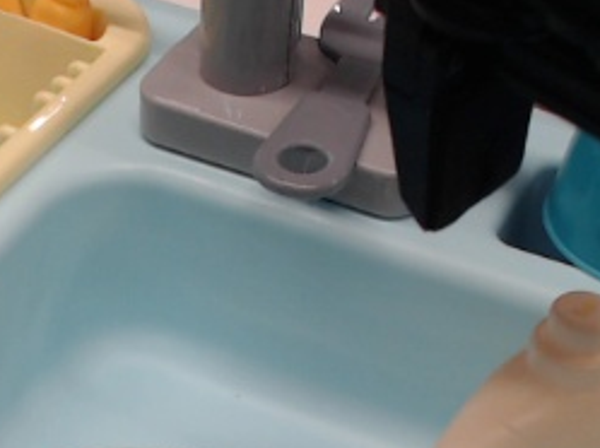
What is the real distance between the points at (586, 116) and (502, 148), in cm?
4.2
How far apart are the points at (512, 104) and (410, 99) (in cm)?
2.6
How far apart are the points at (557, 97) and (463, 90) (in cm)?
2.1
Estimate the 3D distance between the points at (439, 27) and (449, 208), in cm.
4.5
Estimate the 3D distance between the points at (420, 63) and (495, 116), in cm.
2.8
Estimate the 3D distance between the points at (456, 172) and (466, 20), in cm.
3.5
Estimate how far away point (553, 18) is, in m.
0.237
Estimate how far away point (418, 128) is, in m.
0.279
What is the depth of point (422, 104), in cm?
27.3
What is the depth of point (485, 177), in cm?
29.9
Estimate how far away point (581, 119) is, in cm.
25.6
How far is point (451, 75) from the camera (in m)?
0.269
